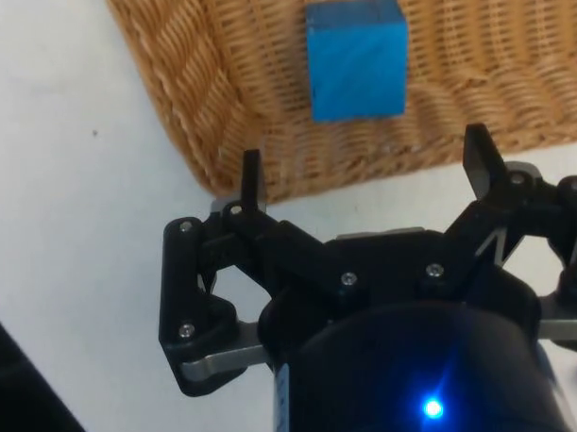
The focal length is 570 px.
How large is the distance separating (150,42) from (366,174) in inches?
5.42

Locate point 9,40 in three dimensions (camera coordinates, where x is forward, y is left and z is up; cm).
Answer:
(36.5, 17.3, 11.0)

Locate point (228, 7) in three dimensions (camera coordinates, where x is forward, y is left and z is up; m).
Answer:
(0.330, 0.034, 0.118)

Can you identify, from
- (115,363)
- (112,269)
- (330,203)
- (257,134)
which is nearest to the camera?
(257,134)

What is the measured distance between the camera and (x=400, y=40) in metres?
0.283

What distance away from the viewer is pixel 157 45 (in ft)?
0.987

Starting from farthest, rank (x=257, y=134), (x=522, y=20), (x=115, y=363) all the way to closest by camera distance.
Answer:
(x=115, y=363)
(x=257, y=134)
(x=522, y=20)

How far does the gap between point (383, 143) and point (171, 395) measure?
346 mm

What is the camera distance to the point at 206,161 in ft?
1.096

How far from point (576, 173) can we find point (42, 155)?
37.0 cm

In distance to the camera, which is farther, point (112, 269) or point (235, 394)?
point (235, 394)

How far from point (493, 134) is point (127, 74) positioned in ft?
0.746

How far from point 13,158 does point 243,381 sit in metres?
0.275

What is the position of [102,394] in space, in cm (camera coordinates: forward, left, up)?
(55.5, 17.9, -17.3)

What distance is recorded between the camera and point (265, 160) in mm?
361

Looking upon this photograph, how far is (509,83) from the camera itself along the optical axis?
33.9cm

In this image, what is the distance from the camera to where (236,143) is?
0.359 metres

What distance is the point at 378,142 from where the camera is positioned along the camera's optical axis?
0.341 m

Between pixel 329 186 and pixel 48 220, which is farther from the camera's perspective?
pixel 48 220

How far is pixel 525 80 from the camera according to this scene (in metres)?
0.337

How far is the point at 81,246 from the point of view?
0.454m

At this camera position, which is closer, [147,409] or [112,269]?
[112,269]

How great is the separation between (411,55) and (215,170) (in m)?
0.134
